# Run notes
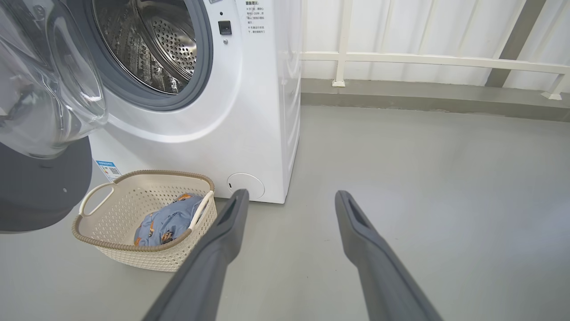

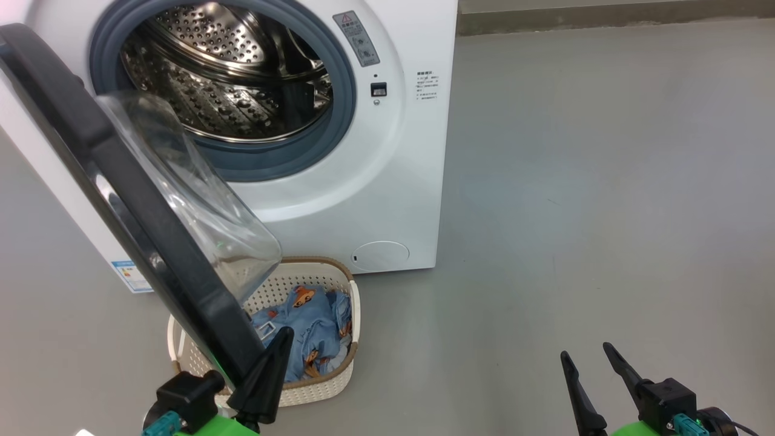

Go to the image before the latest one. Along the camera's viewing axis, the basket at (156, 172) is 23 inches out.
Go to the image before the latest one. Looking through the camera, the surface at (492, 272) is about 18 inches away.
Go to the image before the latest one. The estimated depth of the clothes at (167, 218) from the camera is 19 inches.
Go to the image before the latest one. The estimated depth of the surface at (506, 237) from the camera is 21 inches.
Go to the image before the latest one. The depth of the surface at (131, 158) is 24 inches.
